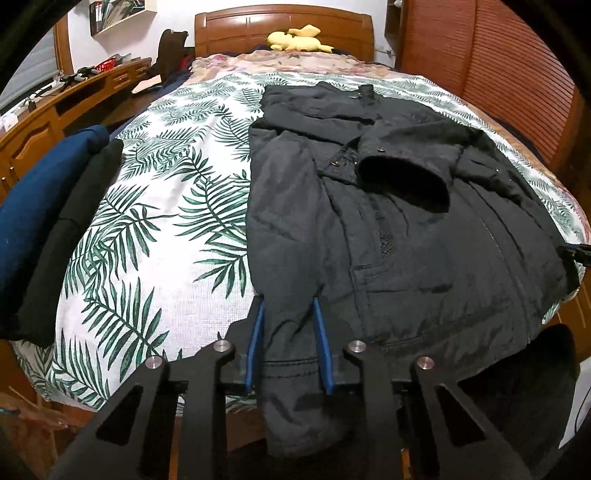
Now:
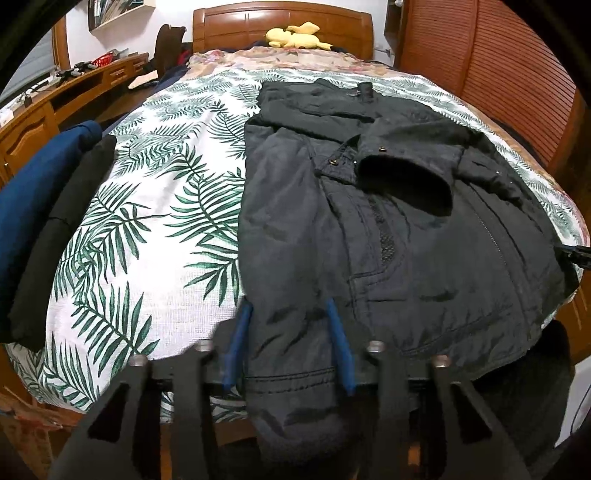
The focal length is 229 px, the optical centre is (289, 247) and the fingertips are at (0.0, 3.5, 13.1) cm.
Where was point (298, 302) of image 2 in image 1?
[303, 293]
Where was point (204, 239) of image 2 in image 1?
[212, 238]
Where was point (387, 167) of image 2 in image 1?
[386, 167]
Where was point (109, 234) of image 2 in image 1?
[120, 233]
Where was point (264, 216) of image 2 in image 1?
[269, 215]
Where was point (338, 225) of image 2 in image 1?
[339, 222]
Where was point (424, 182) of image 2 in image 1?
[422, 180]
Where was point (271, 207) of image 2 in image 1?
[276, 206]
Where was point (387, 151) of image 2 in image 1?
[386, 152]
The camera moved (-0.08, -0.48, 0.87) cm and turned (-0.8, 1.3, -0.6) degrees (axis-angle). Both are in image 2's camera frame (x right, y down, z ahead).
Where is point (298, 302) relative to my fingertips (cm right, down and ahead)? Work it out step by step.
Same point in image 1: (303, 293)
Lens distortion: small
Corrected for the turn = (303, 293) rotated by (0.8, -1.3, 0.6) degrees = (297, 290)
Shift in y = 290 - 302 = -12 px
Pixels from centre = 290 - 247 = 43 px
Depth = (focal length * move down - pixels from centre * move ahead) / shift = (229 * (-0.48) - 43 * 0.87) / (-12) = (-109.92 - 37.41) / (-12) = -147.33 / (-12) = 12.3 cm
Right of the camera = (x - centre x) * depth / focal length = (298 - 289) * 12.3 / 229 = 0.5 cm
Down from the camera = (y - centre y) * depth / focal length = (302 - 247) * 12.3 / 229 = 3.0 cm
From the fingertips = (right, down, depth) - fingertips = (0.5, 3.0, 12.3) - (0.0, 3.5, 13.1) = (0.5, -0.5, -0.8) cm
Would closing now pinch that exact spot? yes
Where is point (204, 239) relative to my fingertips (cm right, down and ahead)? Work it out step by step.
Same point in image 1: (212, 238)
Lens distortion: small
Corrected for the turn = (212, 238) rotated by (0.8, -1.3, 0.6) degrees = (206, 234)
Shift in y = 234 - 239 = -5 px, too small to triangulate
Estimated depth ~ 15.6 cm
Right of the camera ~ -6.1 cm
Down from the camera ~ -0.6 cm
From the fingertips = (right, down, depth) - fingertips = (-6.1, -0.6, 15.6) - (0.0, 3.5, 13.1) = (-6.1, -4.1, 2.5) cm
Would closing now pinch that exact spot? no
